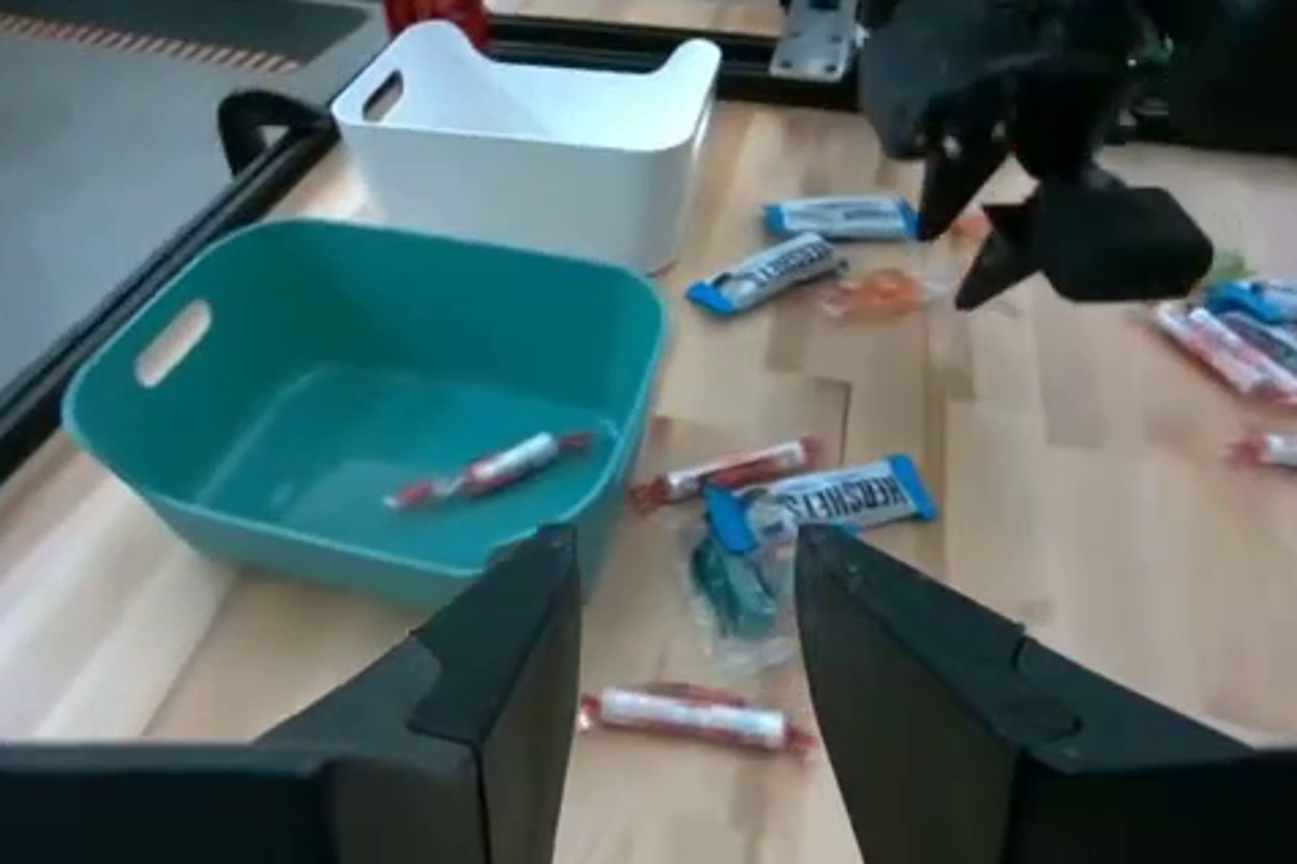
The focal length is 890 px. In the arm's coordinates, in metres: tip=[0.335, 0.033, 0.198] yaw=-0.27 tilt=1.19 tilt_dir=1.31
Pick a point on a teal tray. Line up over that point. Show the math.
Teal tray: at (399, 347)
Going straight down, the gripper lands: below the image
Error right in the image ≈ -0.112 m
Error up in the image ≈ 0.259 m
Image right, in the arm's axes = (cos(yaw), sin(yaw)) = (cos(-0.27), sin(-0.27)) = (0.964, -0.267)
Image up, in the arm's axes = (-sin(yaw), cos(yaw)) = (0.267, 0.964)
Move = error right * image right + error up * image up = -0.112 * (0.964, -0.267) + 0.259 * (0.267, 0.964) = (-0.039, 0.280) m
New position = tip + move = (0.335, 0.033) + (-0.039, 0.280) = (0.296, 0.313) m
Length of the move = sqrt((-0.039)^2 + 0.280^2) = 0.283 m
Already lined up (within 0.02 m)? 0.283 >= 0.02, so no
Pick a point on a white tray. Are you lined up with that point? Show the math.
White tray: at (521, 153)
Going straight down, the gripper lands: below the image
Error right in the image ≈ -0.056 m
Error up in the image ≈ 0.341 m
Image right, in the arm's axes = (cos(yaw), sin(yaw)) = (cos(-0.27), sin(-0.27)) = (0.964, -0.267)
Image up, in the arm's axes = (-sin(yaw), cos(yaw)) = (0.267, 0.964)
Move = error right * image right + error up * image up = -0.056 * (0.964, -0.267) + 0.341 * (0.267, 0.964) = (0.037, 0.344) m
New position = tip + move = (0.335, 0.033) + (0.037, 0.344) = (0.372, 0.377) m
Length of the move = sqrt(0.037^2 + 0.344^2) = 0.346 m
Lined up (within 0.02 m)? 0.346 >= 0.02, so no
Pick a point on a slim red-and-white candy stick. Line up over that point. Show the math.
Slim red-and-white candy stick: at (1265, 448)
Going straight down, the gripper lands: below the image
Error right in the image ≈ 0.270 m
Error up in the image ≈ 0.201 m
Image right, in the arm's axes = (cos(yaw), sin(yaw)) = (cos(-0.27), sin(-0.27)) = (0.964, -0.267)
Image up, in the arm's axes = (-sin(yaw), cos(yaw)) = (0.267, 0.964)
Move = error right * image right + error up * image up = 0.270 * (0.964, -0.267) + 0.201 * (0.267, 0.964) = (0.314, 0.122) m
New position = tip + move = (0.335, 0.033) + (0.314, 0.122) = (0.649, 0.155) m
Length of the move = sqrt(0.314^2 + 0.122^2) = 0.337 m
Already lined up (within 0.02 m)? 0.337 >= 0.02, so no
